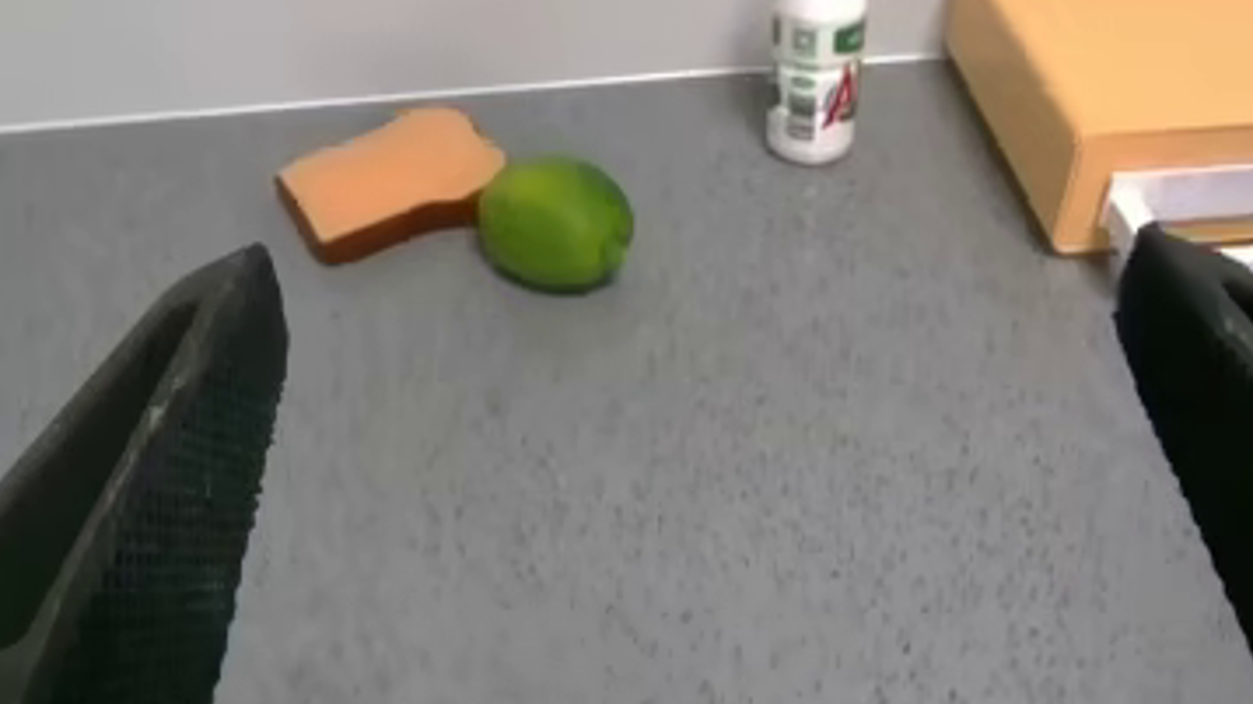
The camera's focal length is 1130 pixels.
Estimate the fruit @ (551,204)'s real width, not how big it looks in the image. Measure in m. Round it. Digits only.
0.08
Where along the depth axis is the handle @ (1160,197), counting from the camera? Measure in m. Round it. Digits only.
0.55
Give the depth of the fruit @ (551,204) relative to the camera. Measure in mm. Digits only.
551
